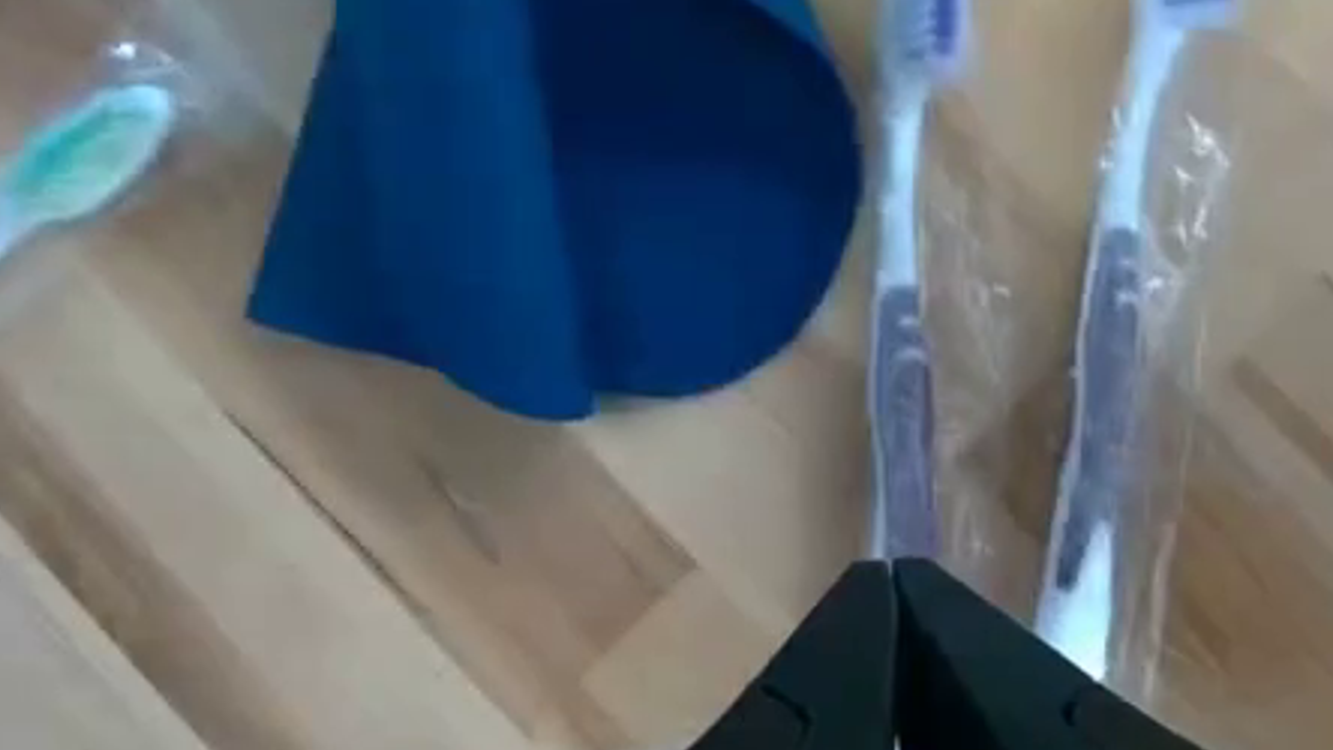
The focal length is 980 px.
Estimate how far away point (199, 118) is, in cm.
17.8
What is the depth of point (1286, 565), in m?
0.17
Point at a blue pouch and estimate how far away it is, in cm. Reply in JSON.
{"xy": [553, 142], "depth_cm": 16.5}
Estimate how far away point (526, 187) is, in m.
0.15
